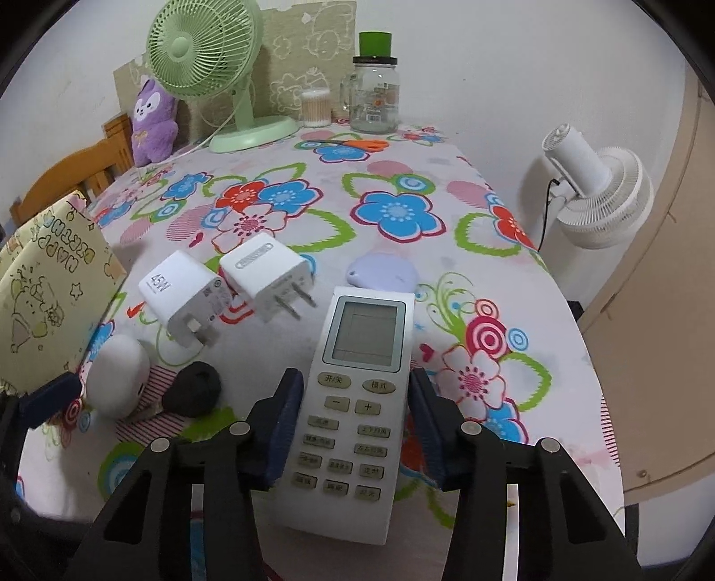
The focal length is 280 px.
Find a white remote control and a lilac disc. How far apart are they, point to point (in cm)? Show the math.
White remote control: at (358, 393), depth ≈ 10.9 cm
Lilac disc: at (382, 273), depth ≈ 17.1 cm
Gap across the image ≈ 5.9 cm
Depth gap = 17.1 - 10.9 = 6.2 cm
Straight-line distance = √(gap across the image² + depth gap²) = √(5.9² + 6.2²) = 8.6 cm
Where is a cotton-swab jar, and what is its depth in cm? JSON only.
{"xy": [316, 107], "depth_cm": 40.3}
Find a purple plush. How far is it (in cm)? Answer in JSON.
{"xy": [152, 123], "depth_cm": 35.3}
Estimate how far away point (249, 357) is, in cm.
14.2
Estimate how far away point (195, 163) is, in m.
0.359
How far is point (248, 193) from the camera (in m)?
0.262
